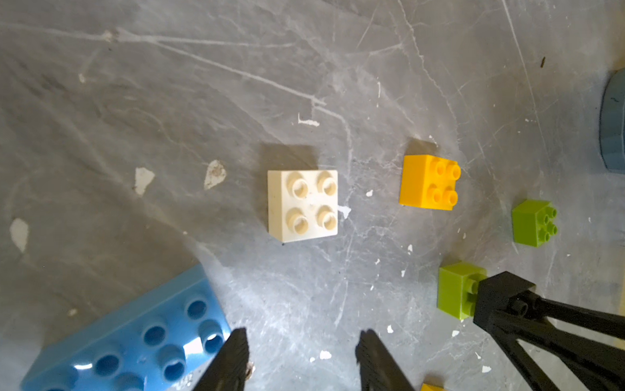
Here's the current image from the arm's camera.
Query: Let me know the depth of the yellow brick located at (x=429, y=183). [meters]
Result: 0.17 meters
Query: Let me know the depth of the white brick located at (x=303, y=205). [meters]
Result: 0.13 meters
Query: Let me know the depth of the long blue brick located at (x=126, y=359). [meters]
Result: 0.10 meters
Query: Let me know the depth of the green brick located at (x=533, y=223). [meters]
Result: 0.25 meters
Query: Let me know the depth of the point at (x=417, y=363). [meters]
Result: 0.21 meters
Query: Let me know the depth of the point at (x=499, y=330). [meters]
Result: 0.18 meters
